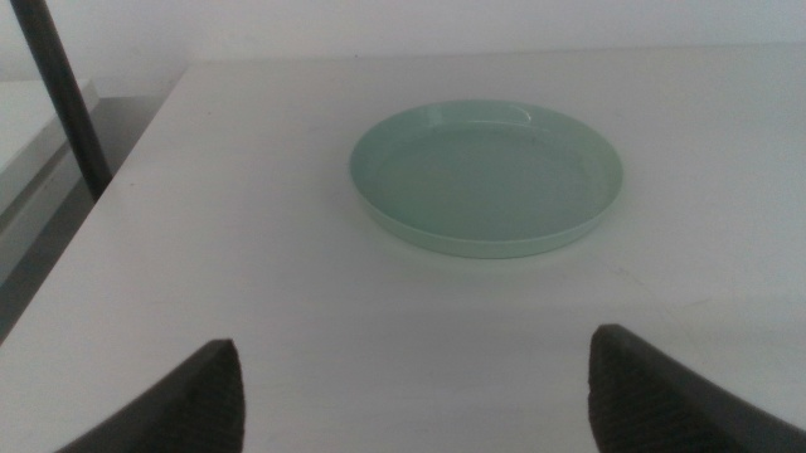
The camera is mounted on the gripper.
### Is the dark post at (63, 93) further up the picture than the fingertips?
Yep

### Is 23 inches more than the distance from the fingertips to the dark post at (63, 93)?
Yep

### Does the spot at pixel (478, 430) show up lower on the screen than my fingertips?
Yep

